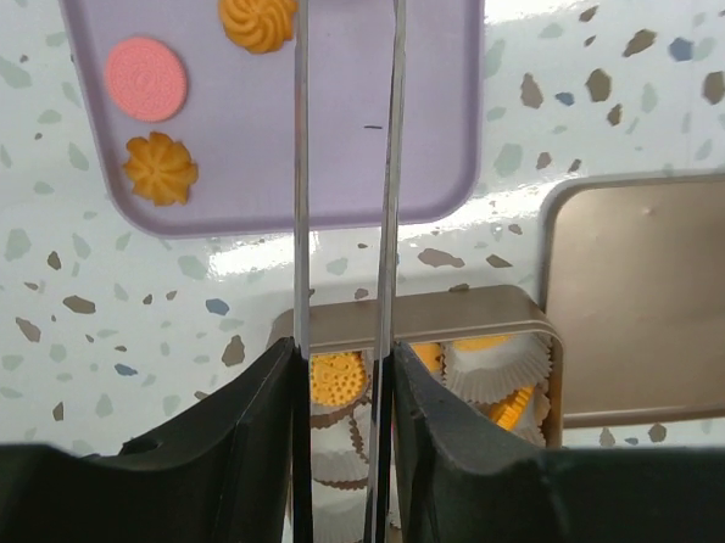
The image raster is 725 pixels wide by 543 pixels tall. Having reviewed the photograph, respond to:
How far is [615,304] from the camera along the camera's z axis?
329 mm

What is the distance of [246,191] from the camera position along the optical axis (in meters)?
0.29

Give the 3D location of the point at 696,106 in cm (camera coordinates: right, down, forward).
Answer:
(20.3, -10.0, 28.2)

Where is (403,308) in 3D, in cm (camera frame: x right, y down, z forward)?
(2.7, 2.4, 30.7)

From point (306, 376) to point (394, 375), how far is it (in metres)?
0.03

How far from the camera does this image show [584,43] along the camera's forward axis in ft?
0.88

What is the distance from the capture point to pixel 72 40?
254 millimetres

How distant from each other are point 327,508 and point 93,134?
1.055ft

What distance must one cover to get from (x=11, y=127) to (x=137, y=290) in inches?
4.67

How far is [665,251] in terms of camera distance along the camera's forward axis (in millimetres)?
315

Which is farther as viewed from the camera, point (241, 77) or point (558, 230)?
point (558, 230)

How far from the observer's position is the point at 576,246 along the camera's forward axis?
0.31m

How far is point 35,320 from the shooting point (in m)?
0.32

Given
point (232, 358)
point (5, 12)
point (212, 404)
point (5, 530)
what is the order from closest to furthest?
point (5, 530), point (212, 404), point (5, 12), point (232, 358)

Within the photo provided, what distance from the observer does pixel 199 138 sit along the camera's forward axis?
0.28 metres

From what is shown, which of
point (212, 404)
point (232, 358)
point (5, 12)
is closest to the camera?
point (212, 404)

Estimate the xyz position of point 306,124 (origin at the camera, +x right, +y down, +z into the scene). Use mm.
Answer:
(-33, -85, 276)

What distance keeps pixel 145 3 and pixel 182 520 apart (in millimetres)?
283

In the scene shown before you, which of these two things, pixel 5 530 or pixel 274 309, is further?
pixel 274 309

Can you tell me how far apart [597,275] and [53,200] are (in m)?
0.36

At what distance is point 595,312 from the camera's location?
1.085ft
